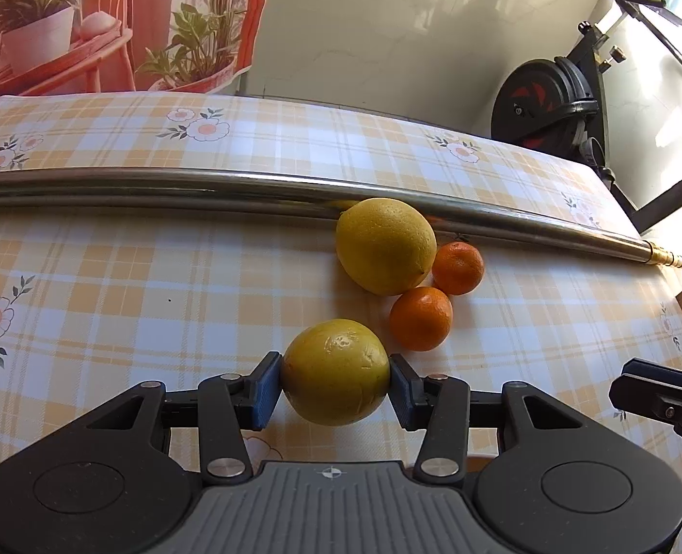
Which one's further back, point (506, 2) or point (422, 120)?
Point (422, 120)
Compute the depth of point (98, 284) in camera coordinates. (Unit: centimeters) Roughly is fine.
Approx. 18 cm
How far from the camera would you say point (380, 130) is? (Unit: centimeters) Roughly is fine.
Approx. 36 cm
How much more distant from the viewpoint is point (160, 176) than point (159, 353)? (Unit: centimeters) Roughly is fine.
Approx. 4 cm
Find the depth of point (384, 417). (Unit: centimeters) Roughly is fine.
Approx. 18 cm
